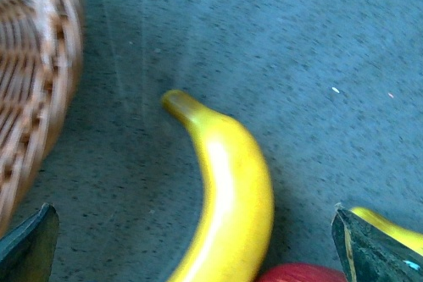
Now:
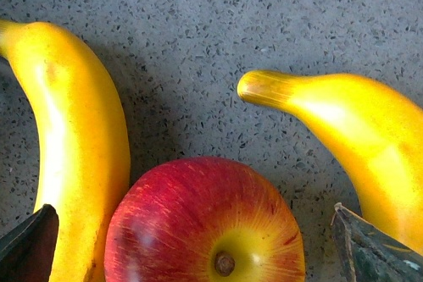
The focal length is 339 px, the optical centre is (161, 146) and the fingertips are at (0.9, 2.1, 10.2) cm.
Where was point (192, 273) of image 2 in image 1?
out of view
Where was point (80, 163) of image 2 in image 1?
[244, 241]
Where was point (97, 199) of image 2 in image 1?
[246, 272]
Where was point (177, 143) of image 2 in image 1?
[287, 238]
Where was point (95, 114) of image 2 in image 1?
[263, 208]
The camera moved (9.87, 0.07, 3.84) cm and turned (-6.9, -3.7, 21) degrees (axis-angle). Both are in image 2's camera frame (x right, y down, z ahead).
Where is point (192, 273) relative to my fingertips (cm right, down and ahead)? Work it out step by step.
Same point in image 1: out of view, so can't triangulate
Depth ≈ 10.1 cm
Right of the camera = (x - centre x) * depth / focal length = (192 - 161) * 10.1 / 339 = 0.9 cm
Down from the camera = (y - centre y) * depth / focal length = (273 - 146) * 10.1 / 339 = 3.8 cm
Offset = (right, down, depth) - fingertips = (0.9, 3.8, 10.1) - (0.9, 2.1, 10.2) = (0.0, 1.7, -0.1) cm
If I closed now, would that point be between the fingertips? maybe
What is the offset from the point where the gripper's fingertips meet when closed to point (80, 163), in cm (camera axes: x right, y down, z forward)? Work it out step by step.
Same point in image 1: (244, 241)
Lens distortion: small
With the camera's turn undone = (244, 241) rotated by (6.9, 3.7, -21) degrees = (287, 161)
Parallax in x = 287 - 80 = 207 px
Pixels from centre = 287 - 161 = 126 px
Depth = (focal length * move right - pixels from centre * move ahead) / parallax = (339 * 9.87 - 126 * 3.84) / 207 = (3345.93 - 483.84) / 207 = 2862.09 / 207 = 13.8 cm
Right of the camera = (x - centre x) * depth / focal length = (80 - 161) * 13.8 / 339 = -3.3 cm
Down from the camera = (y - centre y) * depth / focal length = (163 - 146) * 13.8 / 339 = 0.7 cm
Offset = (right, down, depth) - fingertips = (-3.3, 0.7, 13.8) - (0.9, 2.1, 10.2) = (-4.2, -1.4, 3.6) cm
If I closed now, would that point be between the fingertips? no
